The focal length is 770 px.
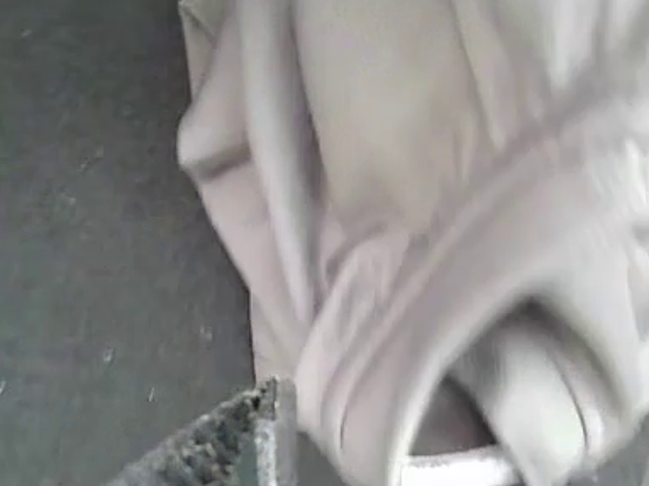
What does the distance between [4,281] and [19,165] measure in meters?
0.031

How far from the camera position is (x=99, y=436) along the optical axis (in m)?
0.207

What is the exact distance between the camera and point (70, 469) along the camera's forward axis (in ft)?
0.684

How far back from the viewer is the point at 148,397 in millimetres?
206

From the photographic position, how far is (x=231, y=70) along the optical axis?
0.184m

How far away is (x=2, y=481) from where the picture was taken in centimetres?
20.9

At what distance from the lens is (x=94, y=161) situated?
19.8 centimetres

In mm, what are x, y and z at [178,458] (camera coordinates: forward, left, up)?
(116, 22, -33)

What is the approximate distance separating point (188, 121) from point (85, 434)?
9.0 centimetres

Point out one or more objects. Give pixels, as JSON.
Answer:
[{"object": "crumpled grey shirt", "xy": [456, 141]}]

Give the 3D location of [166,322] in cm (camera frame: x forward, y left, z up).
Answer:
(20.3, 4.2, -2.1)

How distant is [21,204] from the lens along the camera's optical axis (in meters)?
0.200

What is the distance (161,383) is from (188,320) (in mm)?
19

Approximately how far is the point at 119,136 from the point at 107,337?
0.053 m

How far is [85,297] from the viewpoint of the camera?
202 millimetres
